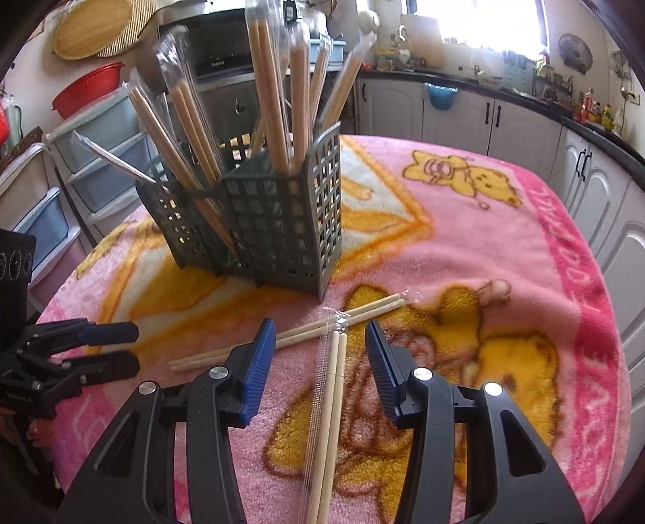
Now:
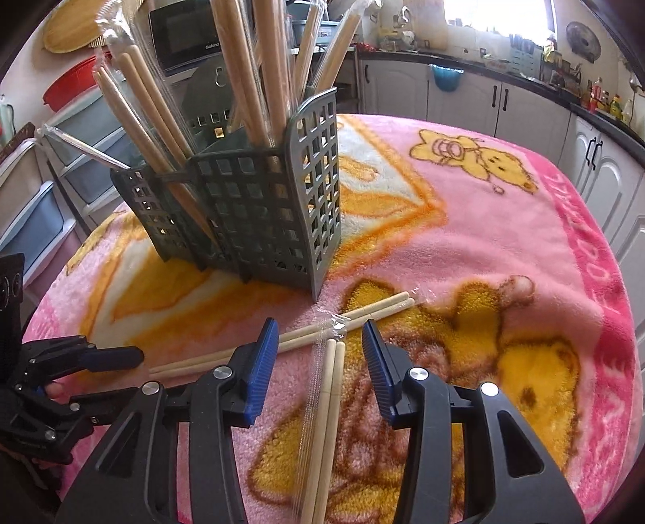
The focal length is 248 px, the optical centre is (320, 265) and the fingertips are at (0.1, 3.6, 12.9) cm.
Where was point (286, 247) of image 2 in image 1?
[298, 256]
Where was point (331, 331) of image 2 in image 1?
[335, 325]
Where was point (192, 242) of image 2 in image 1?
[212, 251]
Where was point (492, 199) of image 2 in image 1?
[477, 214]
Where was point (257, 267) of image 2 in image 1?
[271, 273]
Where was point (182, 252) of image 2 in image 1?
[200, 260]
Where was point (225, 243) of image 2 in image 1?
[244, 252]
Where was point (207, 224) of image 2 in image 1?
[227, 235]
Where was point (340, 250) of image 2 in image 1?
[341, 260]
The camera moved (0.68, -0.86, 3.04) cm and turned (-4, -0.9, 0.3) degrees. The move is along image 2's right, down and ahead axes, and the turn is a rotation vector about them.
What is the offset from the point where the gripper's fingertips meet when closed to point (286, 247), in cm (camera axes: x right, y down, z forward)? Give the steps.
In image 1: (298, 256)
Lens distortion: small
Corrected for the turn = (298, 256) rotated by (4, 0.9, -0.3) degrees = (302, 239)
Shift in x = 302 - 286 = 16 px
Pixels from centre = 302 - 320 = -18 px
Depth = (focal length * move right - pixels from centre * move ahead) / shift = (248 * 0.68 - (-18) * 3.04) / 16 = (168.64 - (-54.72)) / 16 = 223.36 / 16 = 14.0 cm
Right of the camera = (x - centre x) * depth / focal length = (286 - 320) * 14.0 / 248 = -1.9 cm
Down from the camera = (y - centre y) * depth / focal length = (247 - 265) * 14.0 / 248 = -1.0 cm
Offset = (right, down, depth) - fingertips = (-1.9, -1.0, 14.0) - (0.1, 3.6, 12.9) = (-2.0, -4.6, 1.1) cm
Between the fingers? no
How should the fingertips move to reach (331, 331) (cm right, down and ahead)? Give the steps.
In image 1: (335, 325)
Lens distortion: small
Corrected for the turn = (335, 325) rotated by (4, 0.9, -0.3) degrees = (339, 307)
Shift in y = 307 - 331 = -24 px
Pixels from centre = 307 - 265 = 42 px
Depth = (focal length * move down - pixels from centre * move ahead) / shift = (248 * (-0.86) - 42 * 3.04) / (-24) = (-213.28 - 127.68) / (-24) = -340.96 / (-24) = 14.2 cm
Right of the camera = (x - centre x) * depth / focal length = (331 - 320) * 14.2 / 248 = 0.6 cm
Down from the camera = (y - centre y) * depth / focal length = (331 - 265) * 14.2 / 248 = 3.8 cm
Offset = (right, down, depth) - fingertips = (0.6, 3.8, 14.2) - (0.1, 3.6, 12.9) = (0.5, 0.2, 1.3) cm
Between the fingers? maybe
